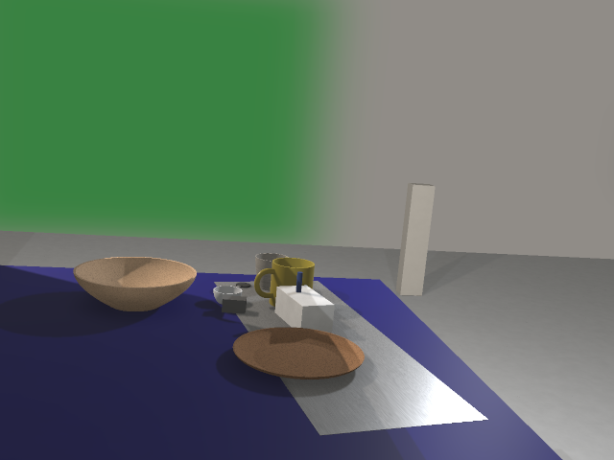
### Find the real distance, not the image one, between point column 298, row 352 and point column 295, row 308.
Roughly 0.11 meters.

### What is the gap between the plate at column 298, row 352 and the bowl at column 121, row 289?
Roughly 0.15 meters.

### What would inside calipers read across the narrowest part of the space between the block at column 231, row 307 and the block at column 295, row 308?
Roughly 0.05 meters.

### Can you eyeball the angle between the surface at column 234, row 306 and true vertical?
Roughly 0°.

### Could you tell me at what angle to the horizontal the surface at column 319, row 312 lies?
Roughly 90°.

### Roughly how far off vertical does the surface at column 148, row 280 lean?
Roughly 50°.

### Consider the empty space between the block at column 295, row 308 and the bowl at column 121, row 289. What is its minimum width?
Roughly 0.14 meters.

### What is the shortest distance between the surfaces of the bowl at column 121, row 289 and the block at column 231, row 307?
Roughly 0.06 meters.

